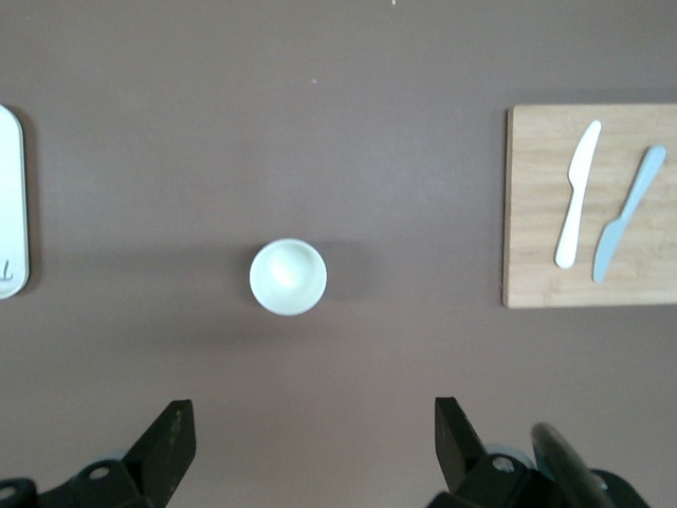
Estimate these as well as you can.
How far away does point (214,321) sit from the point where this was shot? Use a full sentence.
Relative to the camera, point (214,321) sits at a depth of 0.494 metres.

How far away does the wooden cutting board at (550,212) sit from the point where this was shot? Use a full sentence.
Relative to the camera, the wooden cutting board at (550,212) sits at a depth of 0.482 metres.

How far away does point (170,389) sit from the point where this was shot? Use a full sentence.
Relative to the camera, point (170,389) sits at a depth of 0.501 metres.

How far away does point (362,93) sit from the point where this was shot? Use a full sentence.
Relative to the camera, point (362,93) sits at a depth of 0.471 metres.

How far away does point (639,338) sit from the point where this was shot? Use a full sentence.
Relative to the camera, point (639,338) sits at a depth of 0.518 metres.

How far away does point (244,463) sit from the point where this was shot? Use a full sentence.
Relative to the camera, point (244,463) sits at a depth of 0.515 metres.

